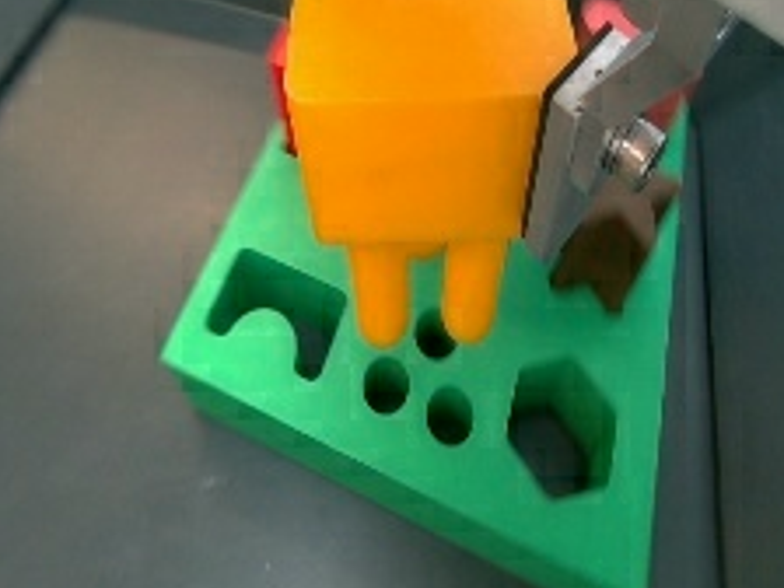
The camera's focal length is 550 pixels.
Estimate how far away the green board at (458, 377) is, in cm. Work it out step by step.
Physical size ≈ 23.2 cm
Opposite edges: (177, 323), (658, 416)
Apparent size = √((658 - 177)² + (416 - 323)²) = 490 px
Depth = focal length · physical size / apparent size = 550 · 23.2 / 490 = 26.0 cm
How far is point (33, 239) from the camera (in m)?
0.337
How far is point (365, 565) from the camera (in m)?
0.269
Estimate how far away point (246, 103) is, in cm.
39.3
